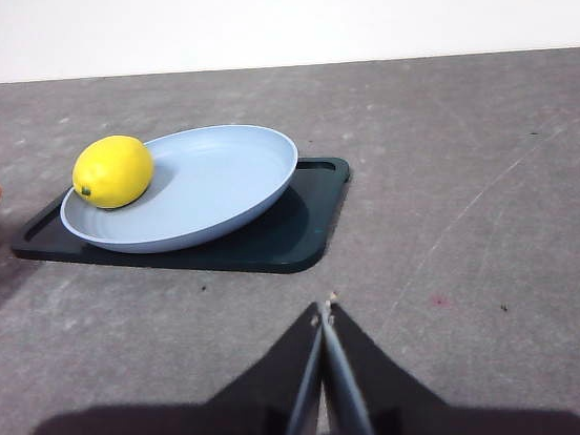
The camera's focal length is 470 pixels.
gripper opening for the lemon near (112, 171) (cm) = 6.9
distance from camera to the lemon near (112, 171) (cm) = 39.1
distant one of the plate near (221, 174), the black tray near (284, 241) = plate
